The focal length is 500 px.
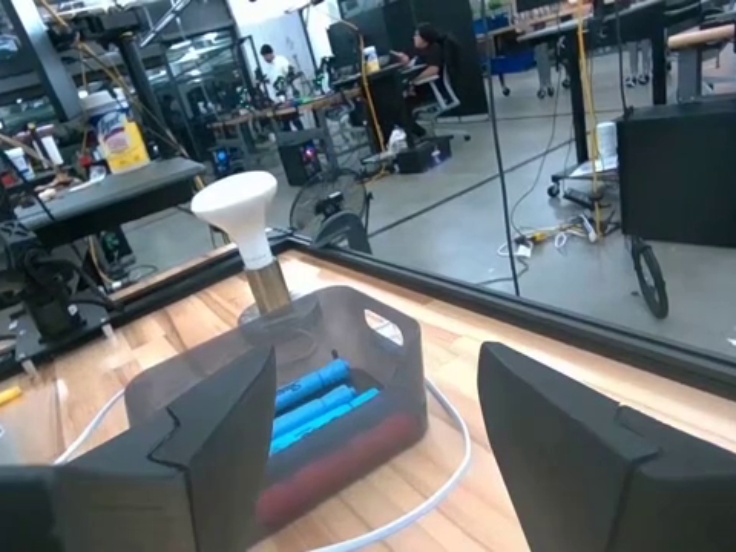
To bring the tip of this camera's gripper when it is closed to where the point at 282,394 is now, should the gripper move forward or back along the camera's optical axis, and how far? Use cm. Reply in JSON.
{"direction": "forward", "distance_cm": 28.1}

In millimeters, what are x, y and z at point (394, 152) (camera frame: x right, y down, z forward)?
(230, -1108, 4490)

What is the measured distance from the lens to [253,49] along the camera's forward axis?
4.449 metres

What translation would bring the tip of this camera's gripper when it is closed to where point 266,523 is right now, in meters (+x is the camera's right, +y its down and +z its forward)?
(-0.067, 0.136, 0.194)

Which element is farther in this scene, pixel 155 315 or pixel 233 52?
pixel 233 52

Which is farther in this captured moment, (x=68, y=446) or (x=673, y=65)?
(x=673, y=65)

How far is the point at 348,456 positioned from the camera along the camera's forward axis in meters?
0.318

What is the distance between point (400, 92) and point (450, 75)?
0.429 meters

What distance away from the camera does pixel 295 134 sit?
4.350m

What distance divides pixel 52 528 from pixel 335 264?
694mm

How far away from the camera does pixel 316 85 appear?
4423mm

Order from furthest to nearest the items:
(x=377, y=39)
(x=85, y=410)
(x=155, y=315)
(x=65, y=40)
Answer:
(x=377, y=39) → (x=65, y=40) → (x=155, y=315) → (x=85, y=410)

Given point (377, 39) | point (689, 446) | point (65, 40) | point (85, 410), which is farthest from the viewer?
point (377, 39)

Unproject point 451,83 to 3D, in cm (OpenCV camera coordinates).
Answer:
(69.1, -161.4, 421.8)

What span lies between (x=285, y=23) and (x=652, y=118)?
3.442 meters

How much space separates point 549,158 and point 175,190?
10.783 feet

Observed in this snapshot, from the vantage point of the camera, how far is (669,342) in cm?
37.7

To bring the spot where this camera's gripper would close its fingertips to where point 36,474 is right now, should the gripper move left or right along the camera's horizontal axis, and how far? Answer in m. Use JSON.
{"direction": "left", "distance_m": 0.026}

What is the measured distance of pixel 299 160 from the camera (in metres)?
4.433

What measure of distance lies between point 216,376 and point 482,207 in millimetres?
3335

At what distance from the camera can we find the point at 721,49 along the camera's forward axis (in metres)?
2.139

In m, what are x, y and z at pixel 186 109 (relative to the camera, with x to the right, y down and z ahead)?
(-1.646, -1.503, 4.368)

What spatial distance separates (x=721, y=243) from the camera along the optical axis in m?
2.071

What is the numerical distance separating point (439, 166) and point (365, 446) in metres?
4.360

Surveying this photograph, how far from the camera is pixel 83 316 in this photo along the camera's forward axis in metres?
0.687

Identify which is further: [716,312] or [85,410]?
[716,312]

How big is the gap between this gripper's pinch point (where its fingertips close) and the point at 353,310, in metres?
0.323
